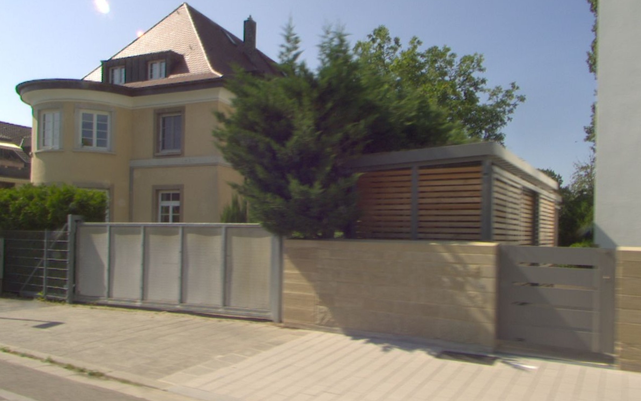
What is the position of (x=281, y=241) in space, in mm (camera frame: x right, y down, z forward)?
(-646, 643, 8582)

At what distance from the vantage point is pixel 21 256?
1284cm

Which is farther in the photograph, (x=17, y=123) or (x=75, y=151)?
(x=17, y=123)

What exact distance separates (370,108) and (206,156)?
526 inches

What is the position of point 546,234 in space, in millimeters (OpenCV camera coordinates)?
(5441, 791, 12971)

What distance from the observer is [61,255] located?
12065 mm

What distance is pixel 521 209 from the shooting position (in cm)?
916

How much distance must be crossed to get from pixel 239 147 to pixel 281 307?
2.56 metres

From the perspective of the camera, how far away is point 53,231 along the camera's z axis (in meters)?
12.1

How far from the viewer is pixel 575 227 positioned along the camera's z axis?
3193cm

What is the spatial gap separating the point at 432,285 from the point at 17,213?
10.2 metres

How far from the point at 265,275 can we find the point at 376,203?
2179mm

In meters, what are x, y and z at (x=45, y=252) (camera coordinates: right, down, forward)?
(-6.84, 1.23, 12.78)

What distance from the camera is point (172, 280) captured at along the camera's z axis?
32.4 feet

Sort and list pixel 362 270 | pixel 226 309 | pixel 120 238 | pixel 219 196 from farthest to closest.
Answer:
pixel 219 196 → pixel 120 238 → pixel 226 309 → pixel 362 270

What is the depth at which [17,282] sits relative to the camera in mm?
13057

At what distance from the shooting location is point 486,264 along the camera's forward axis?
22.0 ft

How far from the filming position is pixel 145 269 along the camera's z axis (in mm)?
10268

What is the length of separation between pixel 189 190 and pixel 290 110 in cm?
1410

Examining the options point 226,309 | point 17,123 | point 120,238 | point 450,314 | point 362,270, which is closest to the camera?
point 450,314

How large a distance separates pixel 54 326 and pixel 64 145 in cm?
1477

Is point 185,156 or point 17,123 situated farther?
point 17,123

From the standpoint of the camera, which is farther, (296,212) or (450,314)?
(296,212)
